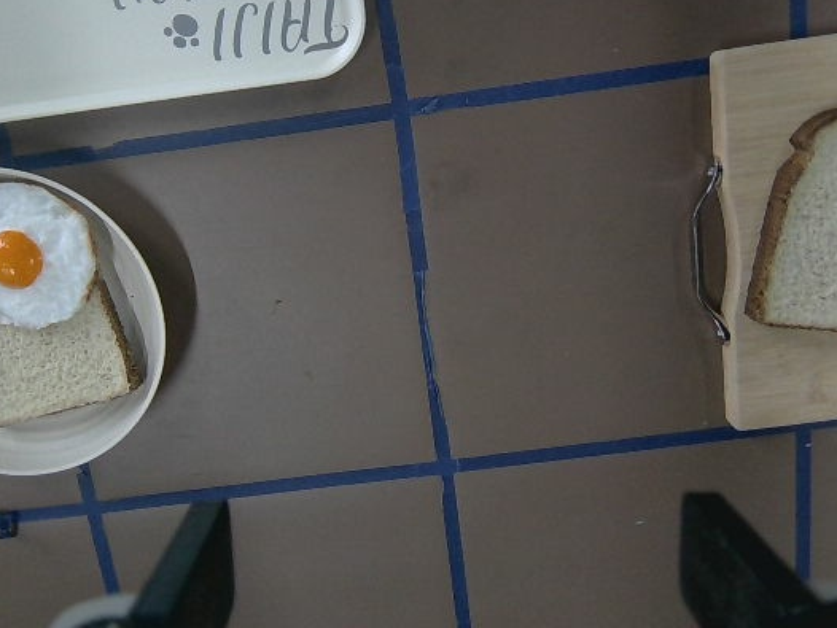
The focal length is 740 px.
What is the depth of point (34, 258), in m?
0.437
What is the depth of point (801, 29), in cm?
43.1
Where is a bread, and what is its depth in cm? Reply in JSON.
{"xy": [829, 247], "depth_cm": 43.9}
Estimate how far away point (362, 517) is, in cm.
50.6
